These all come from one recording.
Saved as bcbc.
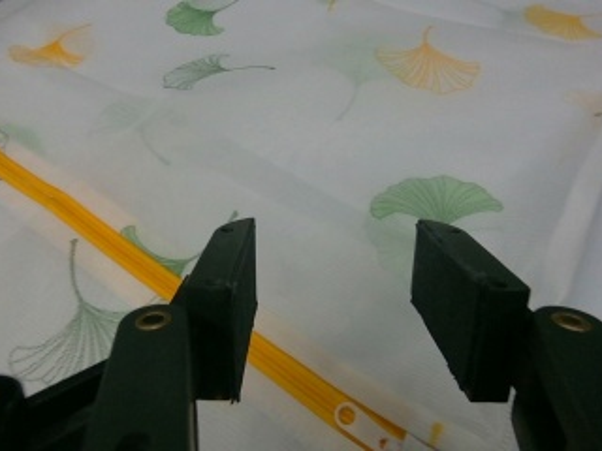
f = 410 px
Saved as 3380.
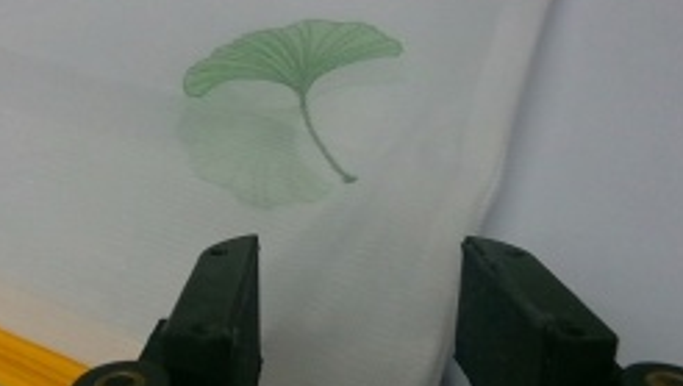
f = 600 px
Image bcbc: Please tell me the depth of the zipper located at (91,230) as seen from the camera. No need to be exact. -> 18 cm
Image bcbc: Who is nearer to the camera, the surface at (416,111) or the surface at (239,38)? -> the surface at (416,111)
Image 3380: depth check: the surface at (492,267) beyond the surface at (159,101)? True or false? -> false
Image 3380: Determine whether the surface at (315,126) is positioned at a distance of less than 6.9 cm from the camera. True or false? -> false
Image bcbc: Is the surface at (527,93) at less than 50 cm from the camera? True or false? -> true
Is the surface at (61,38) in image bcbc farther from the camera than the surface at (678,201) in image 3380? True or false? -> true
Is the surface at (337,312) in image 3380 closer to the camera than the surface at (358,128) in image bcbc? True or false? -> true
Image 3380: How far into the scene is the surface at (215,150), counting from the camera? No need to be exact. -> 15 cm
